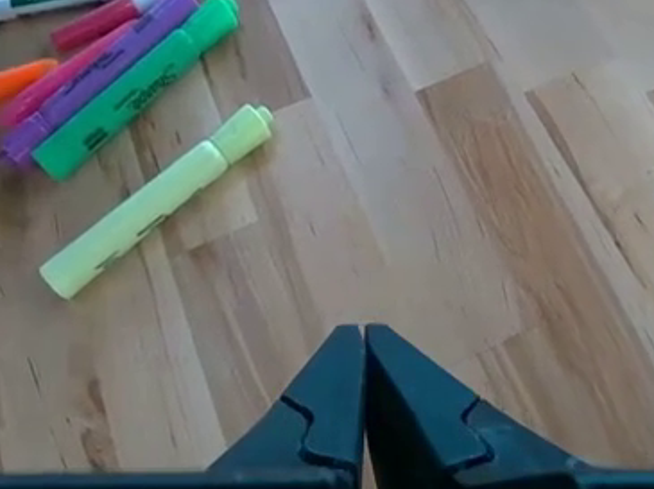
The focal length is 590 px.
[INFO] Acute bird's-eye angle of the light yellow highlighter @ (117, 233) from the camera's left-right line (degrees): 41
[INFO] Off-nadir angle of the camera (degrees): 20
